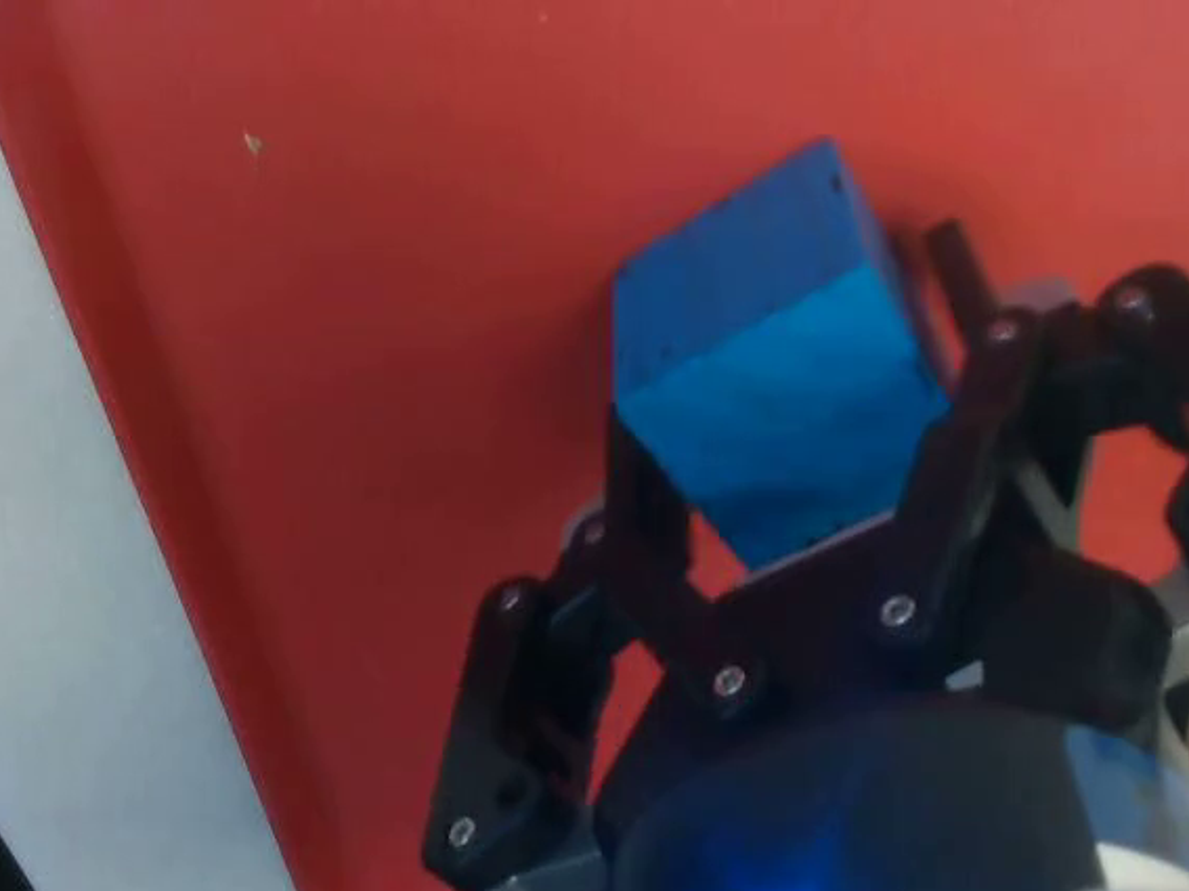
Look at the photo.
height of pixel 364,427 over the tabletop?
Around 0.0 centimeters
